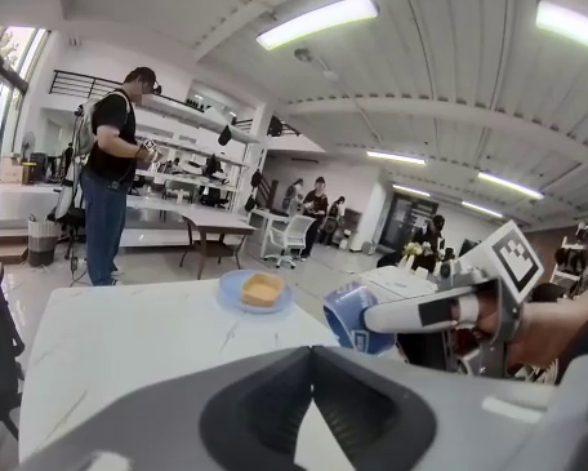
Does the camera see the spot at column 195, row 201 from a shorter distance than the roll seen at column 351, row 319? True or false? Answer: false
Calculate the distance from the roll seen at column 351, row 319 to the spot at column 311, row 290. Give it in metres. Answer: 2.41
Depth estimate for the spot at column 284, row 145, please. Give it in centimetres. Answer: 532
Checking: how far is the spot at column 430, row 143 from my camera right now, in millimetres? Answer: 3001
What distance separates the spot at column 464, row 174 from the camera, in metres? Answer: 3.33
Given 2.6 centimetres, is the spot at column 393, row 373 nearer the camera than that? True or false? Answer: false
